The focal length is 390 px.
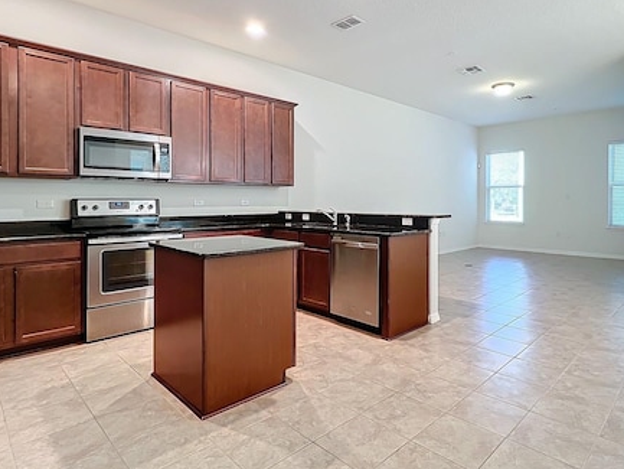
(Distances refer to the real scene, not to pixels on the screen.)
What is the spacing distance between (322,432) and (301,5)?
3.51 meters

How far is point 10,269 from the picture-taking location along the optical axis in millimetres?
3290

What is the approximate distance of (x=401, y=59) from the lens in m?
4.93

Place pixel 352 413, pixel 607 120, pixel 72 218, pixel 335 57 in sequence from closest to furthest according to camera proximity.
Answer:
pixel 352 413 < pixel 72 218 < pixel 335 57 < pixel 607 120

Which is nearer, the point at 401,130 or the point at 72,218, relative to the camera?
the point at 72,218

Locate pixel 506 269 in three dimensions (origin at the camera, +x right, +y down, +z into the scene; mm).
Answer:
(3425, 589, 6543)

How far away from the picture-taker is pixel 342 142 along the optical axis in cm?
625

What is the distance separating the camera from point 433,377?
8.78 ft

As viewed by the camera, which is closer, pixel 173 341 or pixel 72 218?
pixel 173 341

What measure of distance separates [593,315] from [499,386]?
2185mm

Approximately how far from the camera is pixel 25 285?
3.36m

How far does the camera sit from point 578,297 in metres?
4.53

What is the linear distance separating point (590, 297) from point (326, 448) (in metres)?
4.18

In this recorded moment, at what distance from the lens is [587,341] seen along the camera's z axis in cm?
316

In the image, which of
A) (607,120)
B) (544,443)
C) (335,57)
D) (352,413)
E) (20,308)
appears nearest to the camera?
(544,443)

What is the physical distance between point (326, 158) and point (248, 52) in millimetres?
1856

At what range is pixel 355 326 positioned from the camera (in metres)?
3.79

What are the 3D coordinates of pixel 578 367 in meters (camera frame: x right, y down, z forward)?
(1.93, 0.95, 2.70)

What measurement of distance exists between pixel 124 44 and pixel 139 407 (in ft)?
11.5

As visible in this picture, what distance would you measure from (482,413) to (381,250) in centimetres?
151

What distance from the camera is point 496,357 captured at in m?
2.94

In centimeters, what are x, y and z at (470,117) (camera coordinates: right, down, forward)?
(359, -263, 824)

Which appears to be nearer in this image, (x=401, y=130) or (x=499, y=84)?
(x=499, y=84)
